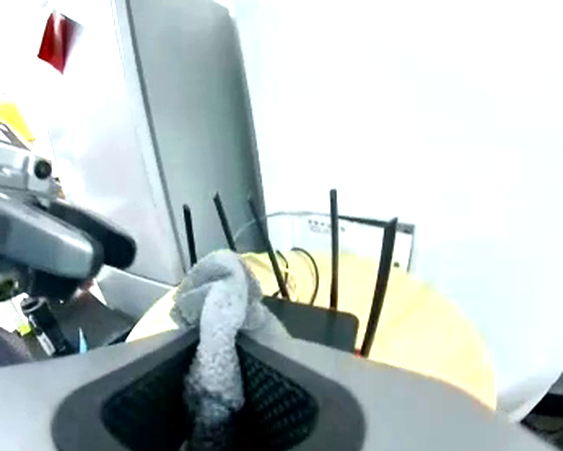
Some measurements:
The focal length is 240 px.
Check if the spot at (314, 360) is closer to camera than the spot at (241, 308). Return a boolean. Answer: True
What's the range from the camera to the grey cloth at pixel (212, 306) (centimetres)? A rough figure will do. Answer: 10 centimetres.
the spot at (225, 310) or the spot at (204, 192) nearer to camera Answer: The spot at (225, 310).
